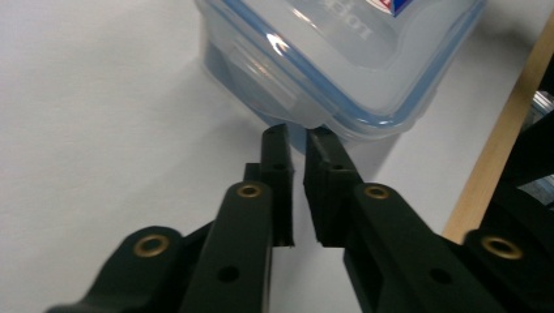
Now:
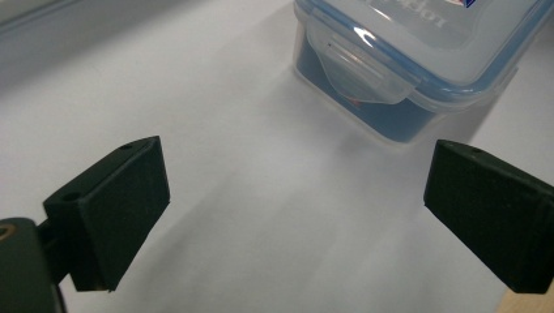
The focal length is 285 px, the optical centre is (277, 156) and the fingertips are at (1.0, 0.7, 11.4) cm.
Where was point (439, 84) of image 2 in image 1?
[357, 113]
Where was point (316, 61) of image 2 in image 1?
[223, 63]
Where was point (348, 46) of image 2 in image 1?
[255, 53]
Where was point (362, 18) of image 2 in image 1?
[276, 20]
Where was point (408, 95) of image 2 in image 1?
[324, 122]
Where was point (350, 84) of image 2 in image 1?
[259, 95]
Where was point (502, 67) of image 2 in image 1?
[423, 92]
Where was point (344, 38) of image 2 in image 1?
[251, 43]
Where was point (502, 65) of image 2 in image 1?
[423, 91]
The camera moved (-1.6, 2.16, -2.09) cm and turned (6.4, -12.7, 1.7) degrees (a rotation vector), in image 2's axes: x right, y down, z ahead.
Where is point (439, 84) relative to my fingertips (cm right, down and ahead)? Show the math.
Same point in image 1: (357, 113)
Lens distortion: small
With the camera's turn undone = (357, 113) rotated by (-6.4, 12.7, -1.7) degrees = (429, 139)
Disparity in y = 139 − 84 = 55 px
Pixels from centre = 139 − 156 = -17 px
Depth = (focal length × move down − pixels from centre × move ahead) / disparity = (285 × 2.16 − (-17) × (-2.09)) / 55 = (615.6 − 35.53) / 55 = 580.07 / 55 = 10.5 cm
Right of the camera = (x − centre x) × depth / focal length = (439 − 277) × 10.5 / 285 = 6.0 cm
Down from the camera = (y − centre y) × depth / focal length = (84 − 156) × 10.5 / 285 = -2.7 cm
Offset = (right, down, depth) − fingertips = (6.0, -2.7, 10.5) − (1.0, 0.7, 11.4) = (5.0, -3.4, -0.9) cm
Between the fingers? no
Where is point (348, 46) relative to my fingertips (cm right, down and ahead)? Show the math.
Same point in image 1: (255, 53)
Lens distortion: small
With the camera's turn undone = (255, 53) rotated by (-6.4, 12.7, -1.7) degrees = (316, 87)
Disparity in y = 87 − 46 = 41 px
Pixels from centre = 87 − 156 = -69 px
Depth = (focal length × move down − pixels from centre × move ahead) / disparity = (285 × 2.16 − (-69) × (-2.09)) / 41 = (615.6 − 144.21) / 41 = 471.39 / 41 = 11.5 cm
Right of the camera = (x − centre x) × depth / focal length = (348 − 277) × 11.5 / 285 = 2.9 cm
Down from the camera = (y − centre y) × depth / focal length = (46 − 156) × 11.5 / 285 = -4.4 cm
Offset = (right, down, depth) − fingertips = (2.9, -4.4, 11.5) − (1.0, 0.7, 11.4) = (1.9, -5.1, 0.1) cm
Between the fingers? no
